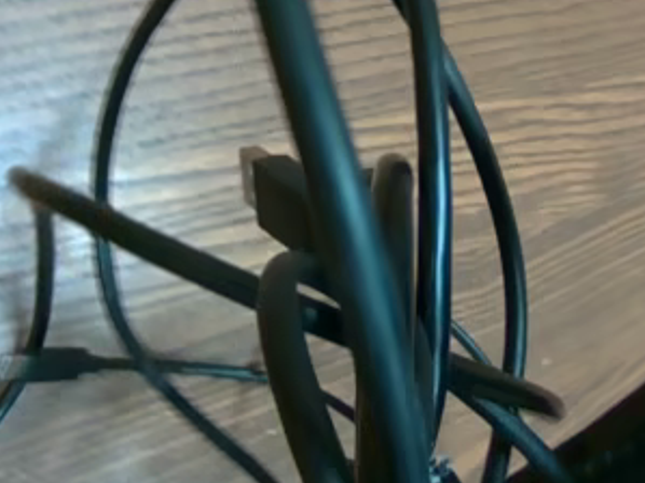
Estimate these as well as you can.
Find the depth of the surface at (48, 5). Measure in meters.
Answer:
0.269 m
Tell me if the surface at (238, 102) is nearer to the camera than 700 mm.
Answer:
yes
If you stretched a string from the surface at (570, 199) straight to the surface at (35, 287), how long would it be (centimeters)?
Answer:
27.5 cm
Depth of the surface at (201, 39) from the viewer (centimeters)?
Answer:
29.5 cm
